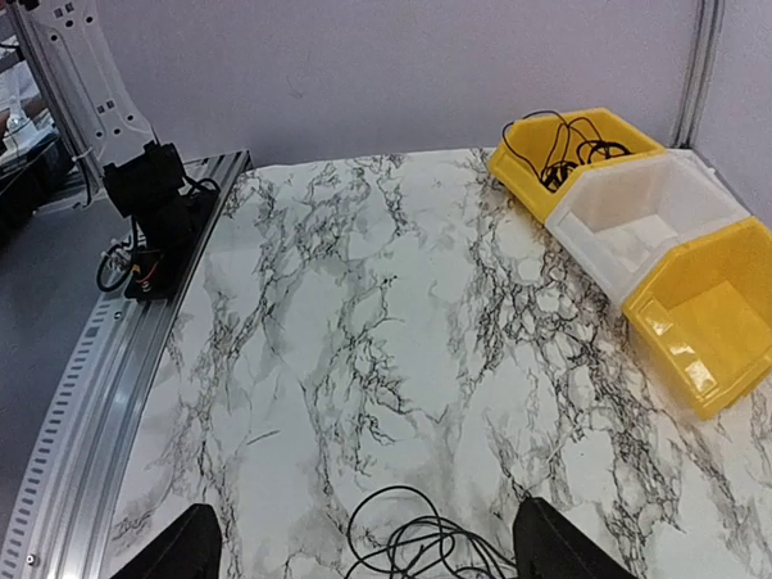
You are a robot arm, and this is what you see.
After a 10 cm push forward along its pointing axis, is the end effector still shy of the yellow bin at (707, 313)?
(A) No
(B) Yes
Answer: B
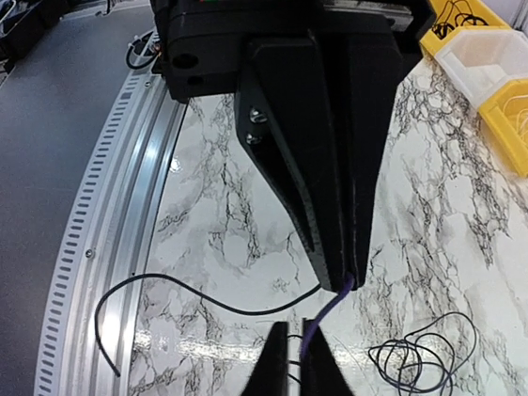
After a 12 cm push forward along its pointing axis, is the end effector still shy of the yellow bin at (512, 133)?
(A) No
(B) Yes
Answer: B
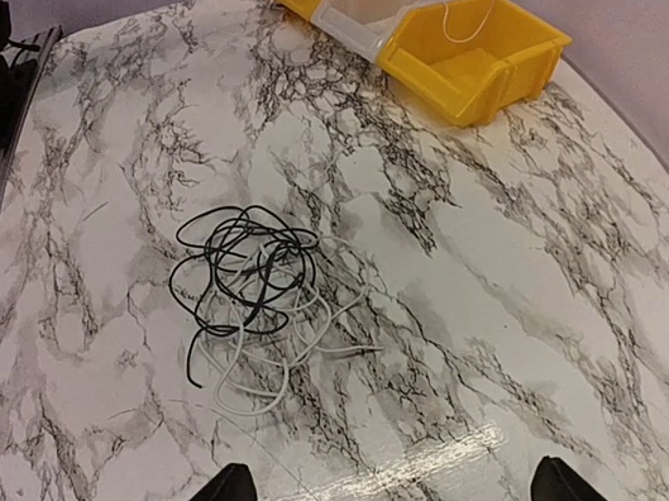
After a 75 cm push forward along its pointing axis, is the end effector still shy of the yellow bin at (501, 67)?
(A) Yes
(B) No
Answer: B
